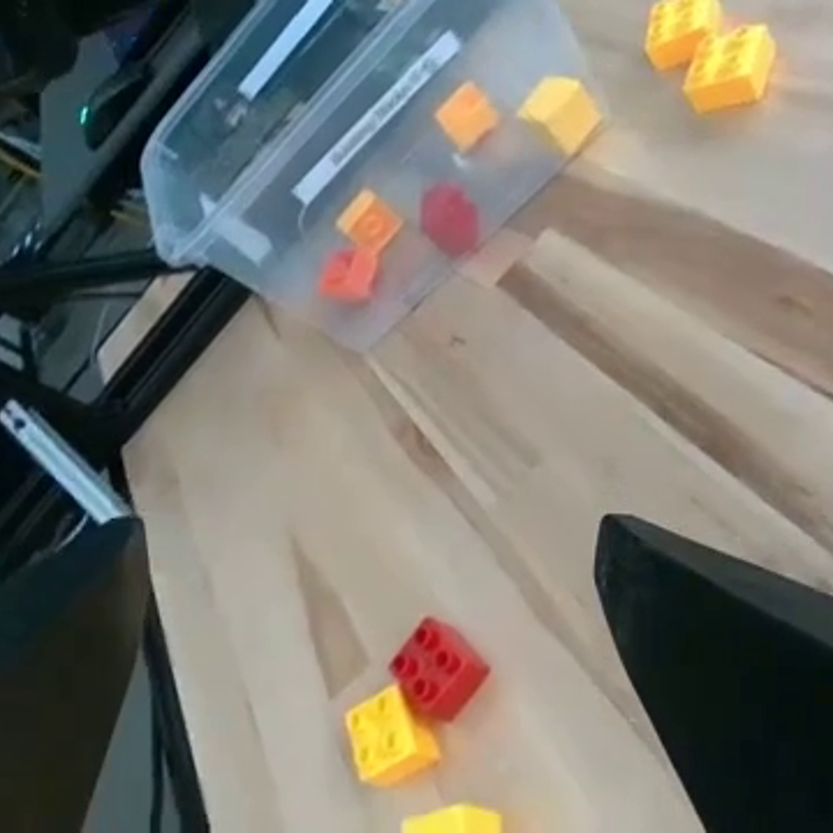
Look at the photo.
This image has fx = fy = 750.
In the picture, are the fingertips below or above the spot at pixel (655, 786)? Above.
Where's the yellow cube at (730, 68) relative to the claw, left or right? Right.
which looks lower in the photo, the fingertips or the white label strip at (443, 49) The fingertips.
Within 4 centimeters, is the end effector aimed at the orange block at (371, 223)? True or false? True.
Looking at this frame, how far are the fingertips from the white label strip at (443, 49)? 33.3 centimeters.
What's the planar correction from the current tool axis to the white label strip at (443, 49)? Right by 5.5 centimeters and up by 9.5 centimeters.
